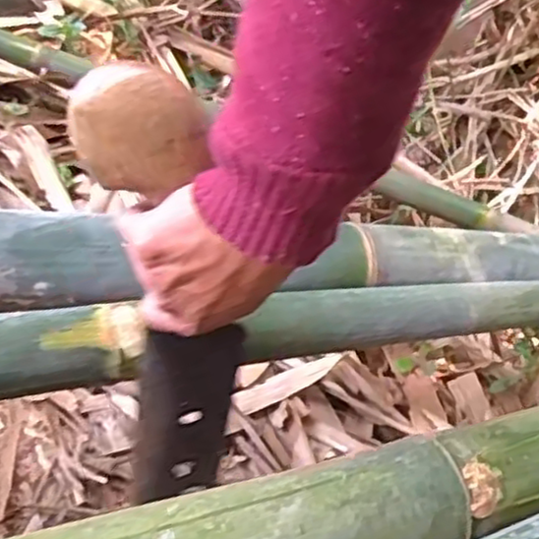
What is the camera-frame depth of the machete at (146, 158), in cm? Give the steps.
Edge pixels: (124, 62), (202, 490)
True size across the line of sight ≈ 28.6 cm
Apparent size = sqrt((202 - 124)^2 + (490 - 62)^2) = 435 px
Focal length ≈ 720 px
Distance = focal length * true size / apparent size = 720 * 28.6 / 435 = 47.3 cm
